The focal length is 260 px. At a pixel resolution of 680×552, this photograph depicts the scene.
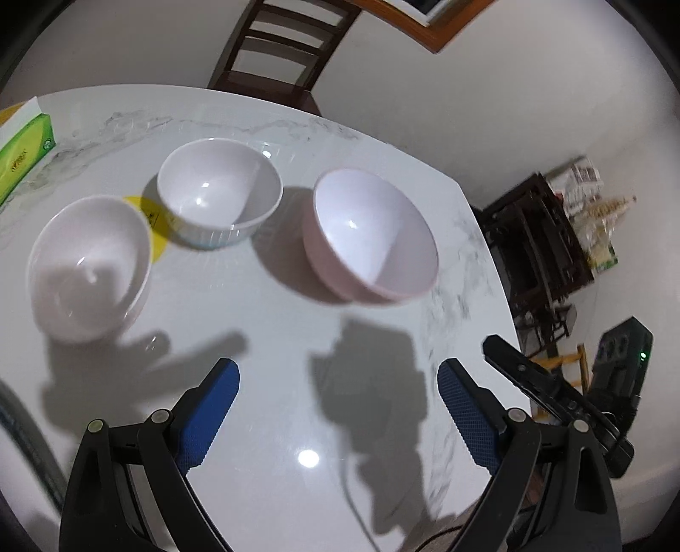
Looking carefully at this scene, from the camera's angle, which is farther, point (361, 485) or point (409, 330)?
point (409, 330)

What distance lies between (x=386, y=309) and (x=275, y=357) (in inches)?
5.81

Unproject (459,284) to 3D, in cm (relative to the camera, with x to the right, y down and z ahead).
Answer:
(20.9, -0.8, 42.2)

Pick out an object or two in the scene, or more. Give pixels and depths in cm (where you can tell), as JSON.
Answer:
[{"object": "wooden chair", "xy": [281, 51]}, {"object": "pink bowl", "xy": [374, 242], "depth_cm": 30.0}, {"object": "green tissue box", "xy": [21, 153]}, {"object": "white ribbed bowl", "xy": [219, 200], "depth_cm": 25.0}, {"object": "white marble table", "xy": [272, 340], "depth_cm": 22.4}, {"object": "yellow sticker", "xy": [154, 223], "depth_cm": 20.2}]

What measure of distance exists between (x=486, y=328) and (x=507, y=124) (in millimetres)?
1410

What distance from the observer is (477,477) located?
0.908 ft

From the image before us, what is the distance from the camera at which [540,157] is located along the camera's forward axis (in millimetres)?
1323

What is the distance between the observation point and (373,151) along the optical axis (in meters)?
0.461

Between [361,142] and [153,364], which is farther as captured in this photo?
[361,142]

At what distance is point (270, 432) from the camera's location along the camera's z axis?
18.9 centimetres

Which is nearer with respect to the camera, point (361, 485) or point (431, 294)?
point (361, 485)

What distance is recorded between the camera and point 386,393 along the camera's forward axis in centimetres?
26.1

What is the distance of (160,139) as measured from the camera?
0.768 feet

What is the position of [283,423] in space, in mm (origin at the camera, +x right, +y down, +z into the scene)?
(-47, 115, 198)

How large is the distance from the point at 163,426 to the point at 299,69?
1.079 metres

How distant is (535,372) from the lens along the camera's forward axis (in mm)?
141

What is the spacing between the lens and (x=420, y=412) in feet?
0.899

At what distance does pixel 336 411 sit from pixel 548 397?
0.597ft
